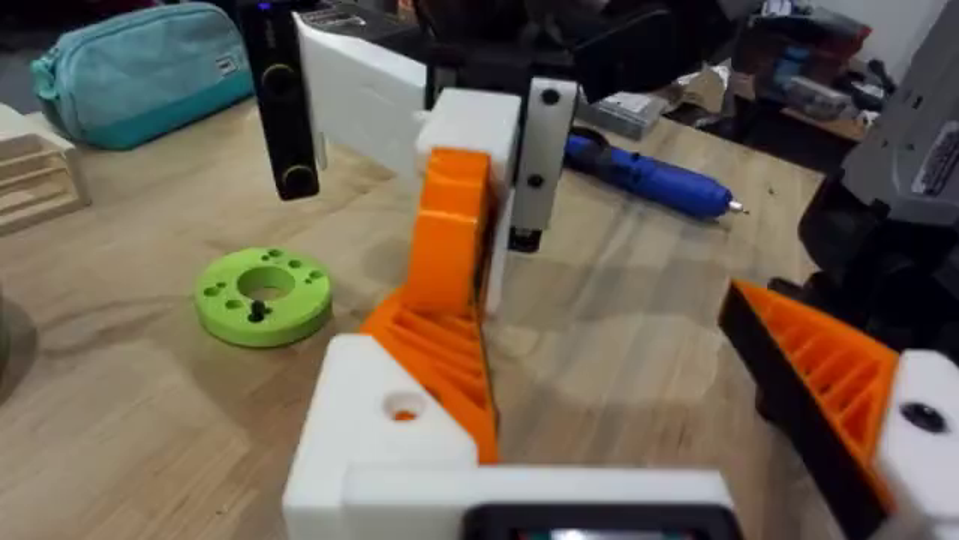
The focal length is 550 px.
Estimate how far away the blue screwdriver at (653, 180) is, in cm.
60.6
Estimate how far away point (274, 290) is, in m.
0.395
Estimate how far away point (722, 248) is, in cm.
58.5
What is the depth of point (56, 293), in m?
0.359
